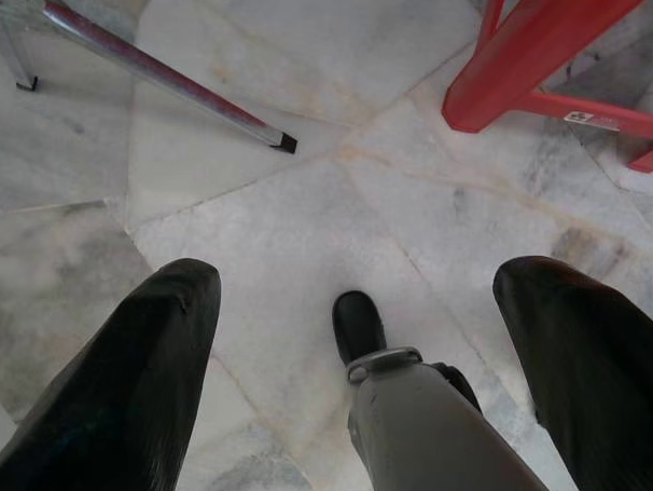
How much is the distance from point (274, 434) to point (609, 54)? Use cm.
Somewhere around 75 cm.
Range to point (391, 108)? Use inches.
Maybe 26 in.
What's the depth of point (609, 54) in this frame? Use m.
Point (609, 54) sits about 0.65 m away.
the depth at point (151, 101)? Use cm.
Roughly 66 cm from the viewpoint.
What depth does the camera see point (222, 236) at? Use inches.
The depth is 26 in.
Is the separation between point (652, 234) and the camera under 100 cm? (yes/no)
Yes.
